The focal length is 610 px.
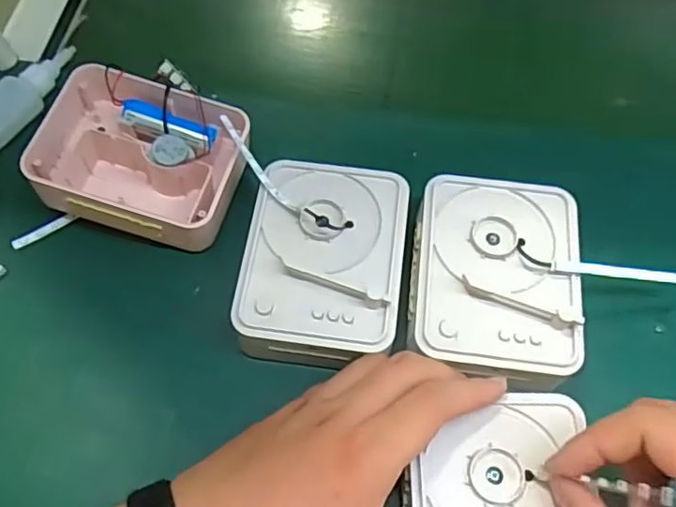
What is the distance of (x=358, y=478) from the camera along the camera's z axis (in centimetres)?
28.2

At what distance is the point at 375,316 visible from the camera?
13.93 inches

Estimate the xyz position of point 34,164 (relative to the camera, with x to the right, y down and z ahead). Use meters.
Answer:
(-0.197, -0.058, 0.390)

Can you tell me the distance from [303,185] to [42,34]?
39.2 cm

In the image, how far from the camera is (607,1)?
866 millimetres

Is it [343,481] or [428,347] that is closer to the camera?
[343,481]

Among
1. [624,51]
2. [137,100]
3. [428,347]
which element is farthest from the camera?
[624,51]

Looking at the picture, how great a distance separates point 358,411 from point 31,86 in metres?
0.354

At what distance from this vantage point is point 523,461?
32.0 cm

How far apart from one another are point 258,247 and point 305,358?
7.4 cm

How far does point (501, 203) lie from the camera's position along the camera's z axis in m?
0.389

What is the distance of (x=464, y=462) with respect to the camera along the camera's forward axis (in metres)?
0.319

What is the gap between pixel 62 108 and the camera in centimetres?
40.2

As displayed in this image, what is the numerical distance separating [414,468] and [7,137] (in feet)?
1.242

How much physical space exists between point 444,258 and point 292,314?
0.098 metres

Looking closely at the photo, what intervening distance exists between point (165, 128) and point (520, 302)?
0.856ft

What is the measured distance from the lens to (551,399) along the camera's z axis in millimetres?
336

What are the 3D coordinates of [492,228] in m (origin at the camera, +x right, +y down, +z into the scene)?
(0.096, -0.015, 0.382)

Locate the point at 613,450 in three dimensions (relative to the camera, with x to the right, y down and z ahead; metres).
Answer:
(0.121, 0.087, 0.267)

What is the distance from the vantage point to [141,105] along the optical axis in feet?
1.393

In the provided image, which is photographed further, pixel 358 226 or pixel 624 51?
pixel 624 51

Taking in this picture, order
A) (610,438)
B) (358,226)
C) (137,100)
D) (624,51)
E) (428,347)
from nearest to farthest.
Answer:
(610,438) < (428,347) < (358,226) < (137,100) < (624,51)

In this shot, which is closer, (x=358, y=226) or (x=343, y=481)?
(x=343, y=481)
